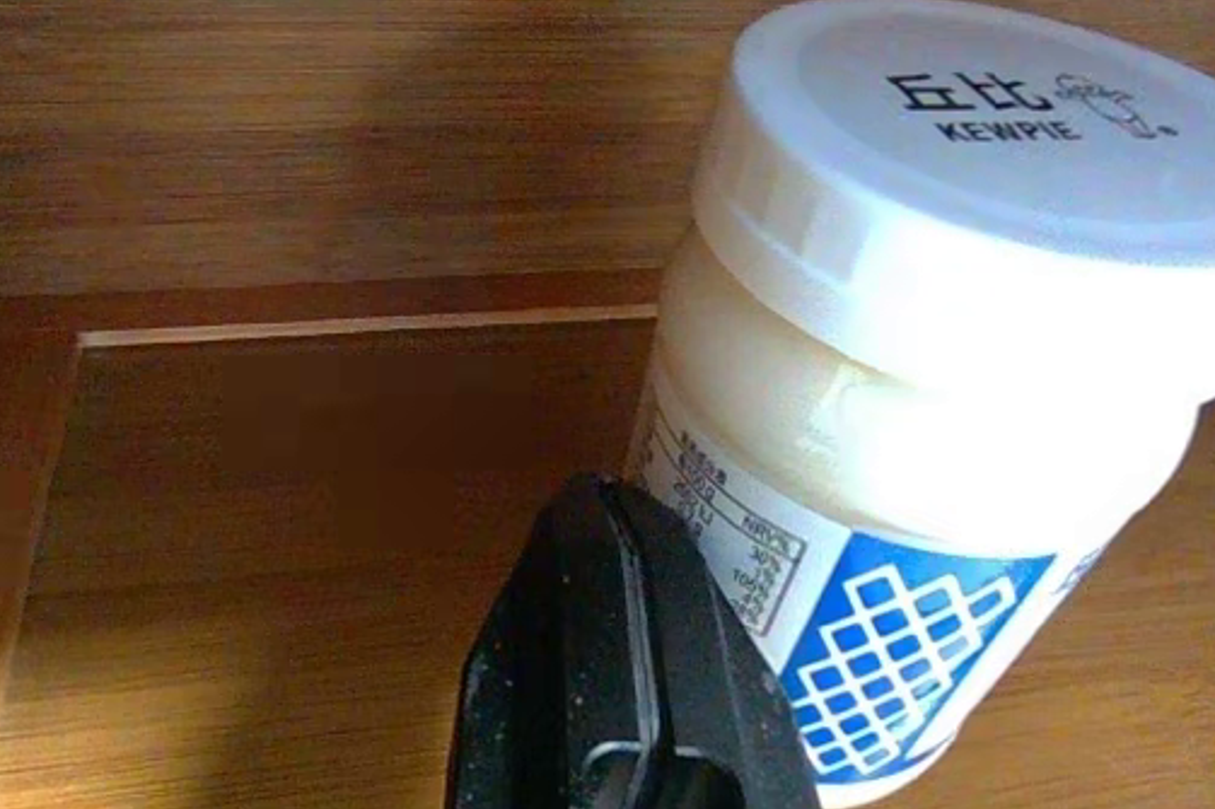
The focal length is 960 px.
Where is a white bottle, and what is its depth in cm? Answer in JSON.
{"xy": [996, 240], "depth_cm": 7.1}
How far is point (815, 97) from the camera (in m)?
0.09
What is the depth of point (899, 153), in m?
0.08
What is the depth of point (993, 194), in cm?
7.6
